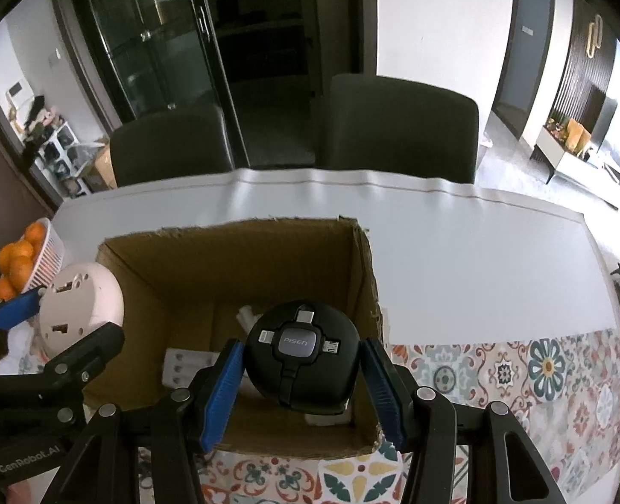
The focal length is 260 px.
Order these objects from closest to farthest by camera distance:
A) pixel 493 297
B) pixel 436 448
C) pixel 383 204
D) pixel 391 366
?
pixel 436 448 → pixel 391 366 → pixel 493 297 → pixel 383 204

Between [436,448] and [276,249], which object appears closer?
[436,448]

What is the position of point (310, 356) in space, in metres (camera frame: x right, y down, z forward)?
(0.000, 0.043, 0.102)

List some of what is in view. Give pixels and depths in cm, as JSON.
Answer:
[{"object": "patterned mat", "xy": [511, 375], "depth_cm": 23.3}, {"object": "round charger", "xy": [302, 358], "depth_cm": 10.3}, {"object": "cardboard box", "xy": [365, 281], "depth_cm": 16.6}]

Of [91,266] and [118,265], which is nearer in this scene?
[91,266]

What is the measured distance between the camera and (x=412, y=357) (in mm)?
265

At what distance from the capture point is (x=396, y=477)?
0.616ft

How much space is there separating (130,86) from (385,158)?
5.035ft

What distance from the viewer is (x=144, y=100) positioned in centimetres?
115.7

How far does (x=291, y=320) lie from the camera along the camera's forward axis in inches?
4.60

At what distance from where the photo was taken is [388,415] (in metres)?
0.074

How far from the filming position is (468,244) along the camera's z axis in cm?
34.7

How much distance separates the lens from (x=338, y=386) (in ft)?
0.318

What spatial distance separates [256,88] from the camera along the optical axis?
2440 millimetres

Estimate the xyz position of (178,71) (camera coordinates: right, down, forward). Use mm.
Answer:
(-685, -994, 1035)

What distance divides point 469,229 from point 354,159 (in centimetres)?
32.0

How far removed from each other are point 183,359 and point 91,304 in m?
0.175

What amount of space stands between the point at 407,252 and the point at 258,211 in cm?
23.2
